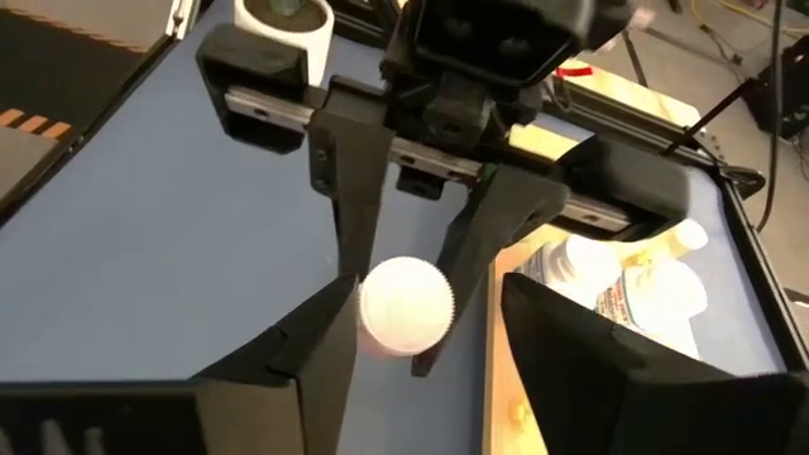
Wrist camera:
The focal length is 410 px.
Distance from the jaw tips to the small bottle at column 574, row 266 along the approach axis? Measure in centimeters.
about 13.4 centimeters
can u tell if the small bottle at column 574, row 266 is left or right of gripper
right
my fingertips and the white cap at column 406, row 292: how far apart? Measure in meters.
about 0.012 meters
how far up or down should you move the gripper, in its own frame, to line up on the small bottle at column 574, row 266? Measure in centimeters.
5.8 centimeters down
